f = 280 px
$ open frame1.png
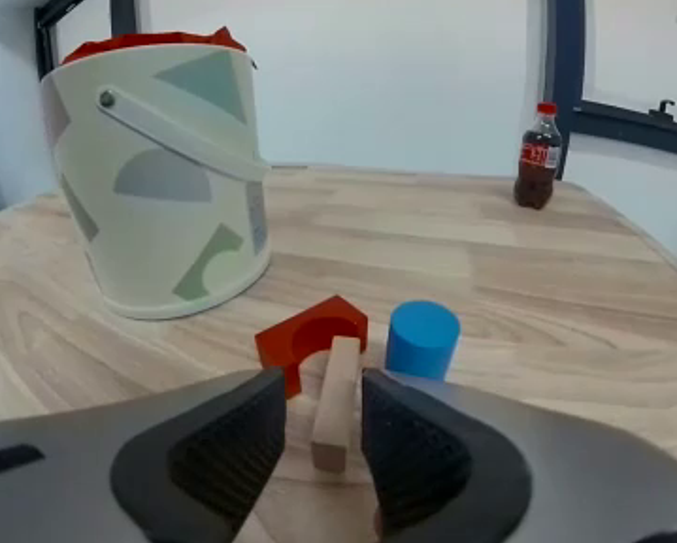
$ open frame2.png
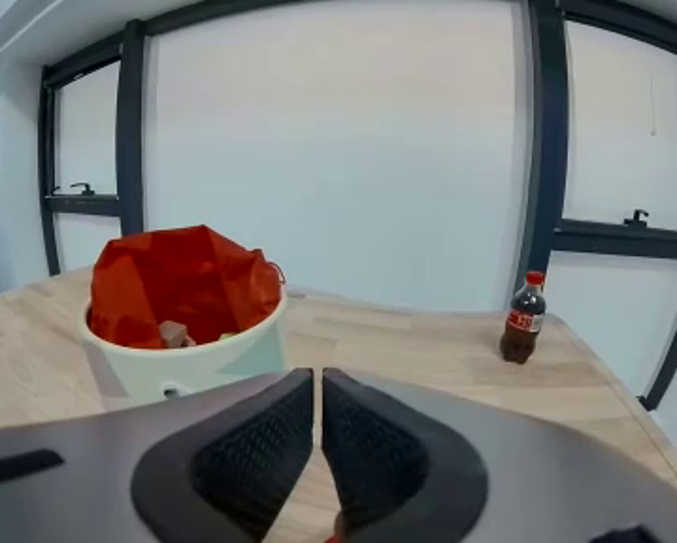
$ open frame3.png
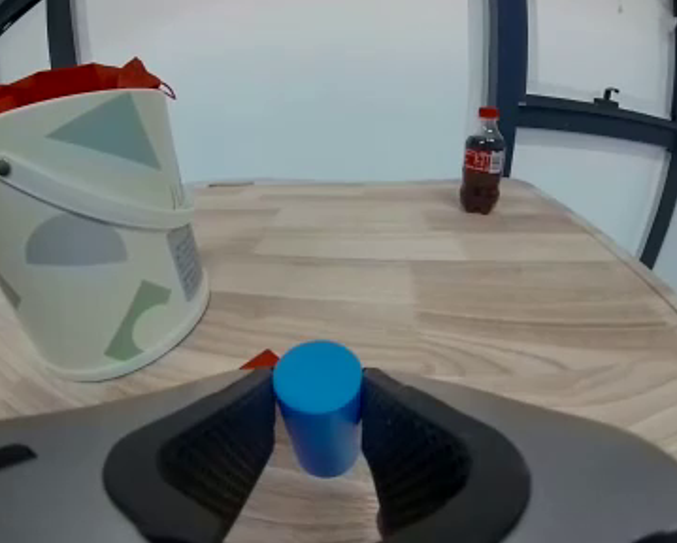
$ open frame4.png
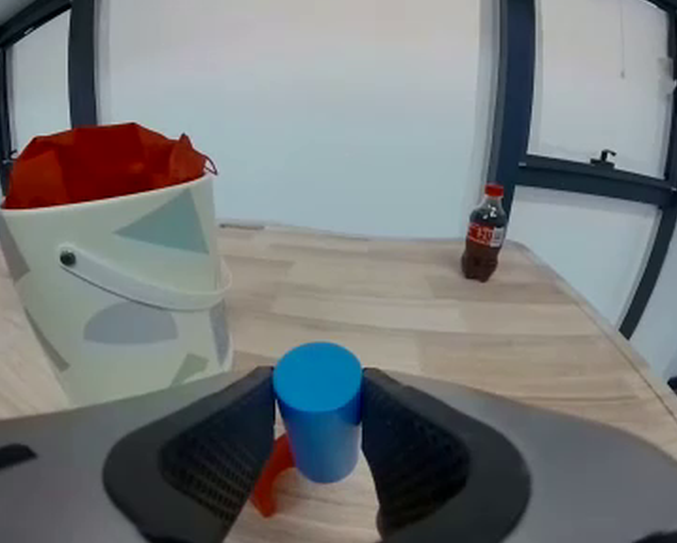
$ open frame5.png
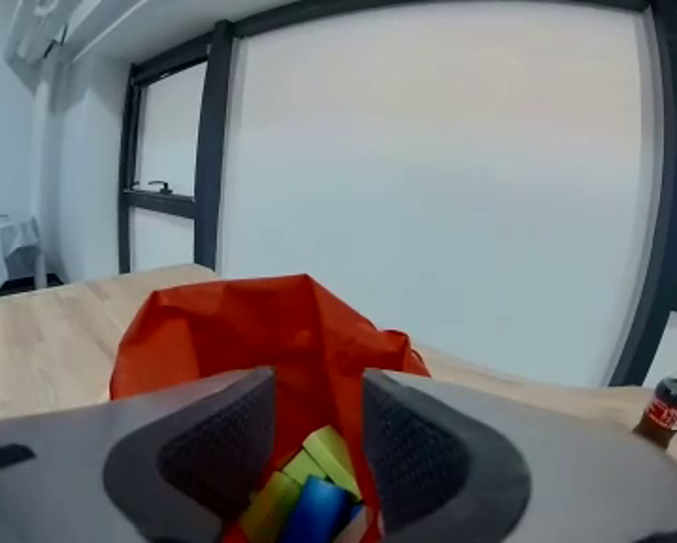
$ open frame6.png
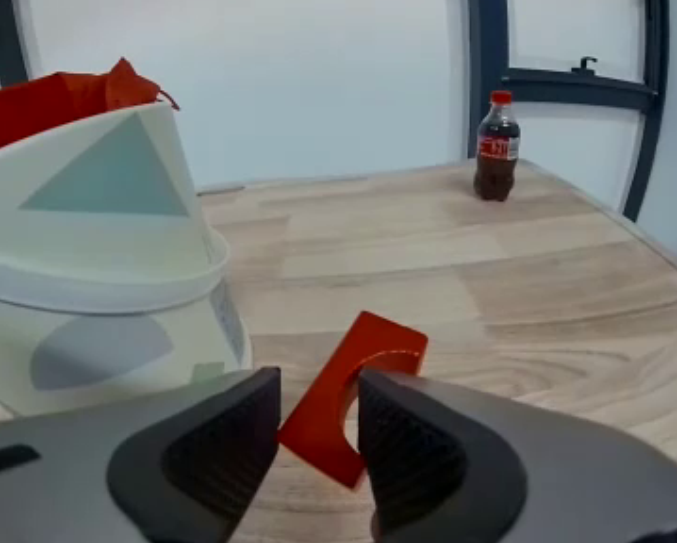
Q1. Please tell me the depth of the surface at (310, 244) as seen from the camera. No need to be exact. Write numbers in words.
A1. Three hundred sixty-two millimetres

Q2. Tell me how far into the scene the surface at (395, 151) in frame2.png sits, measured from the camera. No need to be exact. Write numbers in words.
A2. Nine hundred eighteen millimetres

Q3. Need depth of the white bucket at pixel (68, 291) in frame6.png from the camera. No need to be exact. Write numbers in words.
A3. Seventy-six millimetres

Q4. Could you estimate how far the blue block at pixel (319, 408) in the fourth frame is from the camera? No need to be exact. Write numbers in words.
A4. Ninety-nine millimetres

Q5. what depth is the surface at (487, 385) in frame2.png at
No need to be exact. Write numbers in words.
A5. Four hundred eighteen millimetres

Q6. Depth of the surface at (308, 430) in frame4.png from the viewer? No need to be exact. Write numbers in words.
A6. One hundred four millimetres

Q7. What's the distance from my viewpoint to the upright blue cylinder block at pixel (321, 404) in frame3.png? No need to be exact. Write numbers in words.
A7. One hundred millimetres

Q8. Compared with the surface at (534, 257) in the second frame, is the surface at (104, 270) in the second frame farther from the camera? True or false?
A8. False

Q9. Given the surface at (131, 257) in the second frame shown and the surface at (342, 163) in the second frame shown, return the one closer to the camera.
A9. The surface at (131, 257) in the second frame shown

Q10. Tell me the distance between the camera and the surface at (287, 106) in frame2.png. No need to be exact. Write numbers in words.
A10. Nine hundred twenty-eight millimetres

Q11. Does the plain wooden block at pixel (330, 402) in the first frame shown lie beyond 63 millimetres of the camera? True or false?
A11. True

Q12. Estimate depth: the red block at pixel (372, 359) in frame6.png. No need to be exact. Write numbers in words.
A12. One hundred twenty-three millimetres

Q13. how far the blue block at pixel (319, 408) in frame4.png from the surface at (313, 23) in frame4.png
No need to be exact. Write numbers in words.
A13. One thousand seventy-one millimetres

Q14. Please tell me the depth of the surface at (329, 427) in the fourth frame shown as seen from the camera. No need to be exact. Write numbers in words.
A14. One hundred two millimetres

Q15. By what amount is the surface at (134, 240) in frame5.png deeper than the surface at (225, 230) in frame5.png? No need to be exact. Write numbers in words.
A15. Three hundred seventy-two millimetres

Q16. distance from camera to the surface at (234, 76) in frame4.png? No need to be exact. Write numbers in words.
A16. Eight hundred twenty-four millimetres

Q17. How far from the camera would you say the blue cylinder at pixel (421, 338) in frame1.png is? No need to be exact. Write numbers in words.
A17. One hundred fourteen millimetres

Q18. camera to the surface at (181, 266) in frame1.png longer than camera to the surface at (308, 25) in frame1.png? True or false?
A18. False

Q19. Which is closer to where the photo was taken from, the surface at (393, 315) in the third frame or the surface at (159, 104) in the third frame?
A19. The surface at (159, 104) in the third frame

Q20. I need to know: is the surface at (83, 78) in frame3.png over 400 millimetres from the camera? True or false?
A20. False

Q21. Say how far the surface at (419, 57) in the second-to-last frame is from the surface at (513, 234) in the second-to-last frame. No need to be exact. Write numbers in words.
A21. Six hundred thirty-seven millimetres

